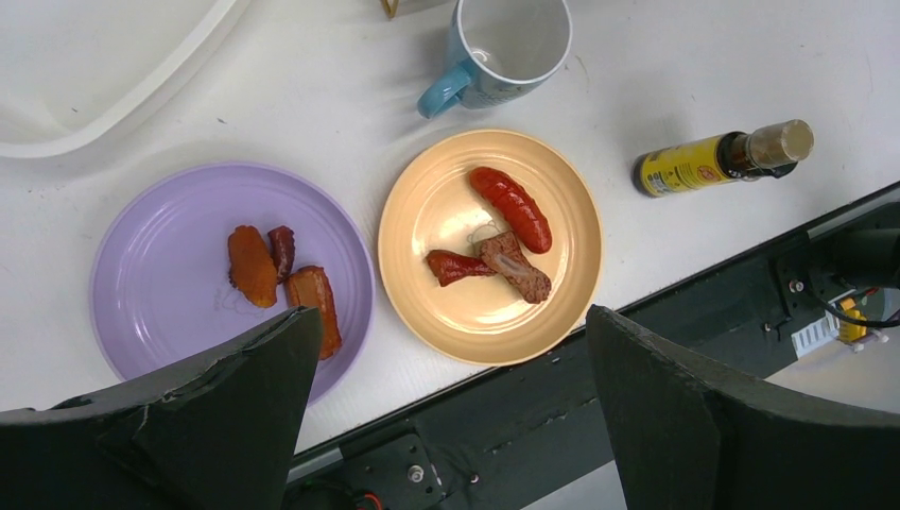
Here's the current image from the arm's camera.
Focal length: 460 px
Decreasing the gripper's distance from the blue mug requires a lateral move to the right.
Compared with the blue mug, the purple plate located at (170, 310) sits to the left in the photo.
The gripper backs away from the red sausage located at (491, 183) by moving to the left.
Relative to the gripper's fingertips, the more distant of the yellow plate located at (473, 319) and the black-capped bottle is the black-capped bottle.
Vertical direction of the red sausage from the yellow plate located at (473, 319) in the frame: up
